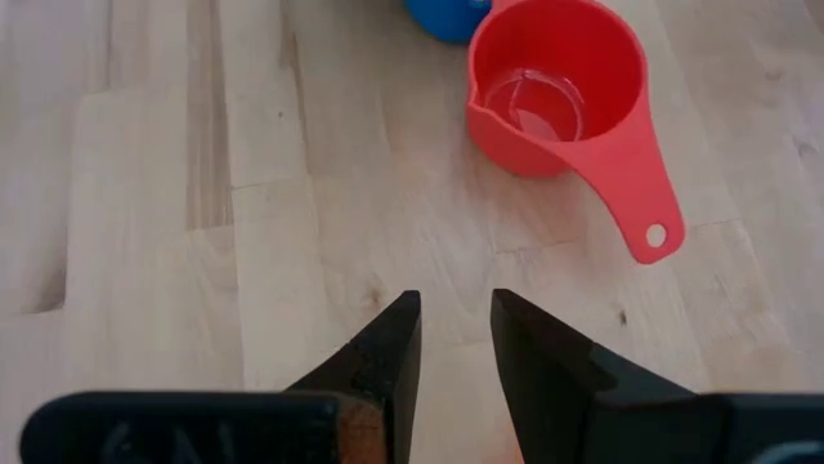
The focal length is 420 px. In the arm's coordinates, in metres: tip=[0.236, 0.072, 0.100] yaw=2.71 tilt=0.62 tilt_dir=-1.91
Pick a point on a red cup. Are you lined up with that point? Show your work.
Red cup: at (554, 90)
Going straight down, the gripper lands at: (451, 323)
Offset right in the image ≈ 0.062 m
Offset up in the image ≈ 0.132 m
Image right, in the arm's axes = (cos(yaw), sin(yaw)) = (cos(2.71), sin(2.71)) = (-0.908, 0.418)
Image up, in the arm's axes = (-sin(yaw), cos(yaw)) = (-0.418, -0.908)
Move = offset right * image right + offset up * image up = 0.062 * (-0.908, 0.418) + 0.132 * (-0.418, -0.908) = (-0.111, -0.094) m
Target = tip + move = (0.236, 0.072) + (-0.111, -0.094) = (0.125, -0.022) m
Distance to move = sqrt((-0.111)^2 + (-0.094)^2) = 0.145 m
Lined up (within 0.02 m)? 0.145 >= 0.02, so no
